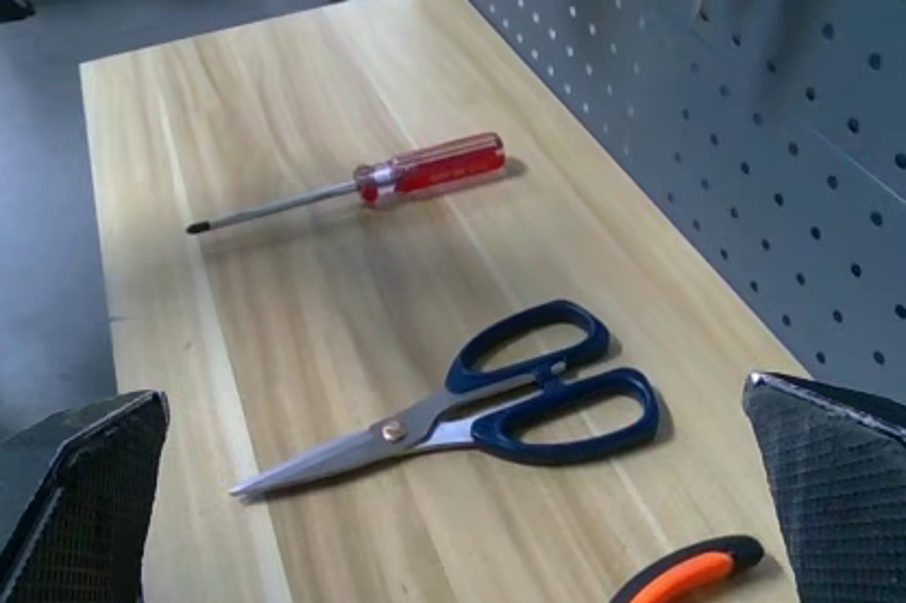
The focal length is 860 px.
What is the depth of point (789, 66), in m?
0.322
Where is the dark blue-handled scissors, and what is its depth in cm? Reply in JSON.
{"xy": [419, 427], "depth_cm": 36.2}
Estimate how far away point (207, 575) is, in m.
0.331
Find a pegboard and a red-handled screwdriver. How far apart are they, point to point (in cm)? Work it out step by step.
Pegboard: at (859, 133), depth ≈ 29.9 cm
Red-handled screwdriver: at (475, 155), depth ≈ 48.6 cm
Gap across the image ≈ 12.0 cm
Depth gap = 48.6 − 29.9 = 18.7 cm
Total distance = √(gap across the image² + depth gap²) = √(12.0² + 18.7²) = 22.2 cm
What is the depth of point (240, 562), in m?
0.334
